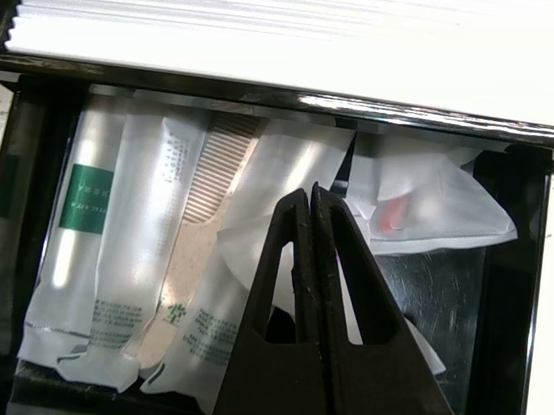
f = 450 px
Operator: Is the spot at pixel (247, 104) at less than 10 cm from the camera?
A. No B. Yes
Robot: A.
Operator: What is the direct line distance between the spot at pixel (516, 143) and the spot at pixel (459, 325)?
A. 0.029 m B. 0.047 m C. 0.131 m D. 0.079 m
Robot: D.
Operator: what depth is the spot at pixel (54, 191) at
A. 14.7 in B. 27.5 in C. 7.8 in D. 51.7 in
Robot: C.
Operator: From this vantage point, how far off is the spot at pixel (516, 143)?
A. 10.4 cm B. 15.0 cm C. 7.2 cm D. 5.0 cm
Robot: B.
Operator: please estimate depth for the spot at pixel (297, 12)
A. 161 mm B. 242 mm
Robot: A.
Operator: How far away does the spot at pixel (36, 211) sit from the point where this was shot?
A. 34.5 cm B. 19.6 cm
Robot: B.
